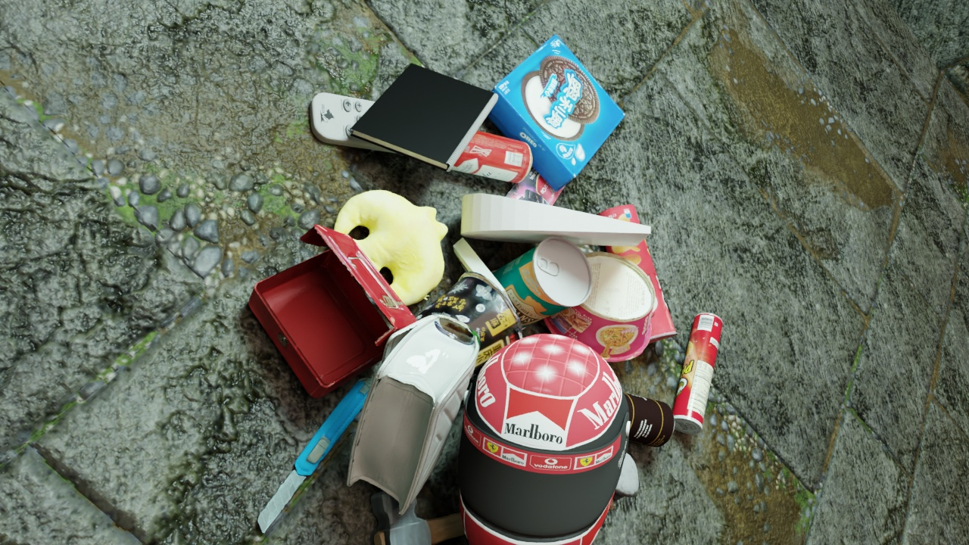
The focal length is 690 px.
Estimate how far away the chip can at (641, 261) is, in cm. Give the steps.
Opposite edges: (612, 207), (656, 341)
Actual size parallel to the image plane ≈ 23.8 cm
Size in pixels = √((656 − 612)² + (341 − 207)²) = 141 px
Distance = focal length × actual size ÷ size in pixels = 690 × 23.8 ÷ 141 = 116.5 cm
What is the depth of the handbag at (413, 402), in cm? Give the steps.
Opposite edges: (449, 316), (380, 490)
Actual size parallel to the image plane ≈ 21.4 cm
Size in pixels = √((449 − 380)² + (490 − 316)²) = 187 px
Distance = focal length × actual size ÷ size in pixels = 690 × 21.4 ÷ 187 = 79.0 cm
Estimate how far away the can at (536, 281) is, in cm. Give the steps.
Opposite edges: (511, 302), (586, 257)
Actual size parallel to the image plane ≈ 12.4 cm
Size in pixels = √((586 − 511)² + (302 − 257)²) = 87 px
Distance = focal length × actual size ÷ size in pixels = 690 × 12.4 ÷ 87 = 98.3 cm
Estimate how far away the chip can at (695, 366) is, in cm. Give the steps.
Opposite edges: (709, 313), (684, 433)
Actual size parallel to the image plane ≈ 21.0 cm
Size in pixels = √((709 − 684)² + (433 − 313)²) = 123 px
Distance = focal length × actual size ÷ size in pixels = 690 × 21.0 ÷ 123 = 117.8 cm
